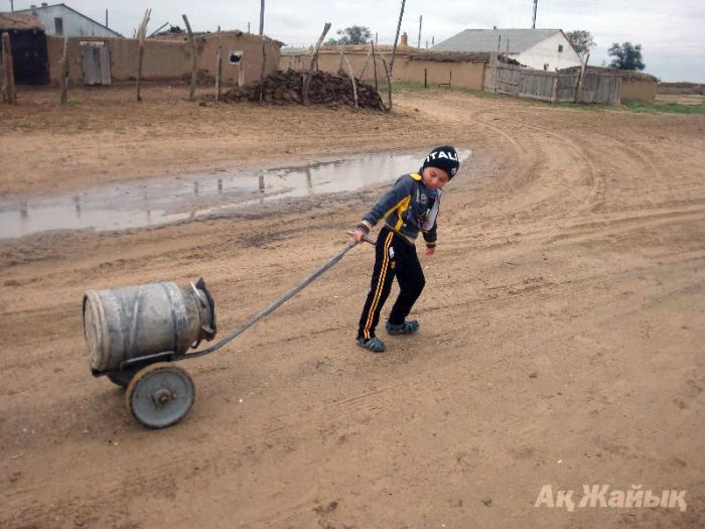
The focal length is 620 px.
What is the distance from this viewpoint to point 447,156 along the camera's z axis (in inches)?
176

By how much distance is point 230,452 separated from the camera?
11.8 feet

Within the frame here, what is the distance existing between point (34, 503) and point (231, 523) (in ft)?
3.31

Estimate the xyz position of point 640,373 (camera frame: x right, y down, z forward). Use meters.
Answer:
(2.18, 0.83, 4.69)

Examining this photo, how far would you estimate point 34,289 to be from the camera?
18.3 feet

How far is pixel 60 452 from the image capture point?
11.5 feet

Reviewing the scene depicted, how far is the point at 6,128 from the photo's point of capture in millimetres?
12219

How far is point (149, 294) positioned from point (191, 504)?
3.88ft

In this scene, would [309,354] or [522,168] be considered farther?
[522,168]

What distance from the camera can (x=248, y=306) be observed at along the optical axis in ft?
18.1

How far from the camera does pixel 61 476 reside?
10.9 feet

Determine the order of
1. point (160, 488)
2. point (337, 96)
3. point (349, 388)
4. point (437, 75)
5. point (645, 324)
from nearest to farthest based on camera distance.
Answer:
point (160, 488)
point (349, 388)
point (645, 324)
point (337, 96)
point (437, 75)

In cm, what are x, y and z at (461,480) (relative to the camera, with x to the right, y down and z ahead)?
(61, 121, 346)

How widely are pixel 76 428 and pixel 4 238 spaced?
162 inches

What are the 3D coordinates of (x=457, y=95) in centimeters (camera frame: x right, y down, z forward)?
(494, -795, 2903)

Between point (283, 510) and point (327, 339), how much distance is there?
1992 millimetres

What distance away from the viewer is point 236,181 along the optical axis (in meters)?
10.4

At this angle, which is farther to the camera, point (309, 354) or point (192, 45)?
point (192, 45)

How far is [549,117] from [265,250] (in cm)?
1680

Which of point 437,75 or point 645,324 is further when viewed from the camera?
point 437,75

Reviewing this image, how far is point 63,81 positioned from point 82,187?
7567 mm

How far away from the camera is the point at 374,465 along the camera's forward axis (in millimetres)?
3557

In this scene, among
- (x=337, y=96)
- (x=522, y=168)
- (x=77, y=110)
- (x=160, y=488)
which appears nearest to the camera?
(x=160, y=488)
